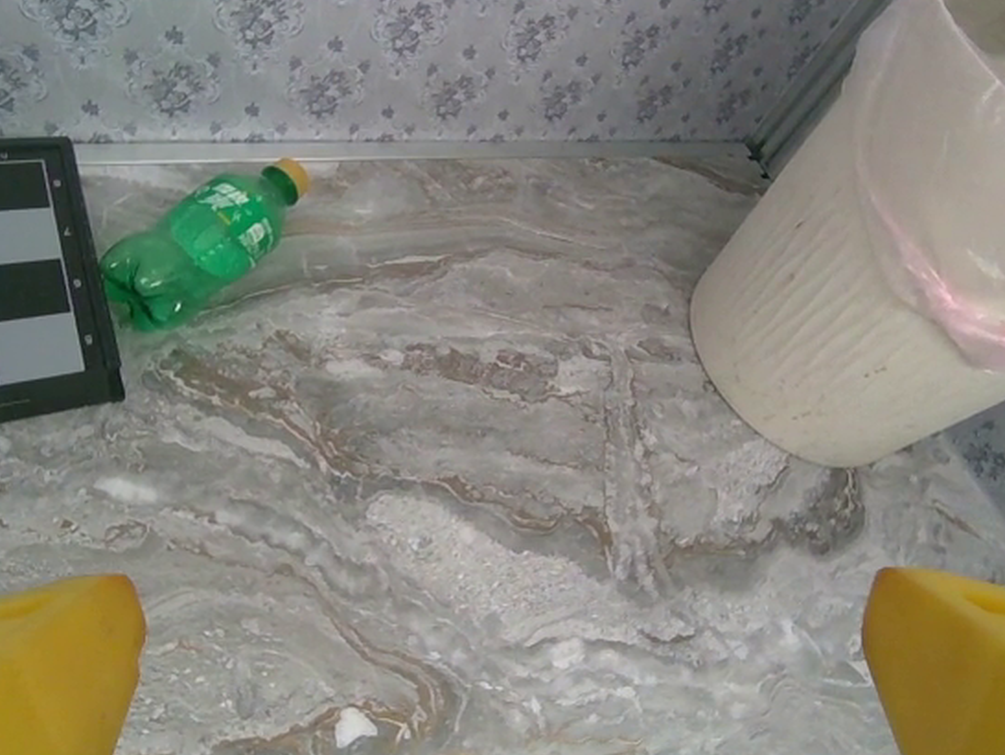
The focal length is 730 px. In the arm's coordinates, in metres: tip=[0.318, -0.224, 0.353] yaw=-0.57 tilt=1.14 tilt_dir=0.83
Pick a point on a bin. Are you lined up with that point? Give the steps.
Bin: pixel (867, 286)
Going straight down, the gripper lands: below the picture
Gap right in the picture ≈ 0.305 m
Gap up in the picture ≈ 0.280 m
Picture right, in the arm's axes = (cos(yaw), sin(yaw)) = (cos(-0.57), sin(-0.57)) = (0.842, -0.540)
Picture up, in the arm's axes = (-sin(yaw), cos(yaw)) = (0.540, 0.842)
Move = gap right × picture right + gap up × picture up = 0.305 × (0.842, -0.540) + 0.280 × (0.540, 0.842) = (0.408, 0.071) m
New position = tip + move = (0.318, -0.224) + (0.408, 0.071) = (0.726, -0.153) m
Distance to move = √(0.408² + 0.071²) = 0.414 m
Lined up (within 0.02 m)? 0.414 ≥ 0.02, so no
